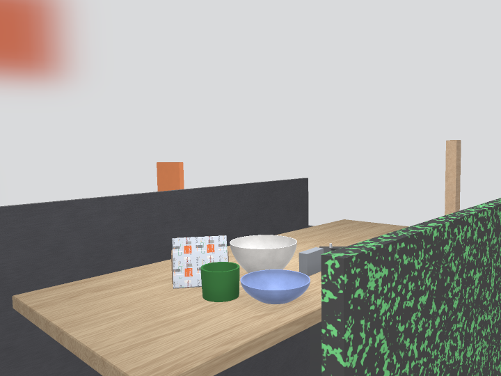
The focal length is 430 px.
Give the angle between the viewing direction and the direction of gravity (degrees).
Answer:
85
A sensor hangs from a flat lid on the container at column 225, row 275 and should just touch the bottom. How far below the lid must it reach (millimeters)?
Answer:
60
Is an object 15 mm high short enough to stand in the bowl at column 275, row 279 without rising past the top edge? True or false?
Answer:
True.
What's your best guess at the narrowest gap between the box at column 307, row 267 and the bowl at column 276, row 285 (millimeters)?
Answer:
92
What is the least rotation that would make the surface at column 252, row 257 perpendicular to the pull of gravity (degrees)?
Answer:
71
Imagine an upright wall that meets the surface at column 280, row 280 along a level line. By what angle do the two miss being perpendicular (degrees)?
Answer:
48
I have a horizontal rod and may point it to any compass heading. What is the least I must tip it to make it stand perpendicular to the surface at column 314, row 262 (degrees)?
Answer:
0
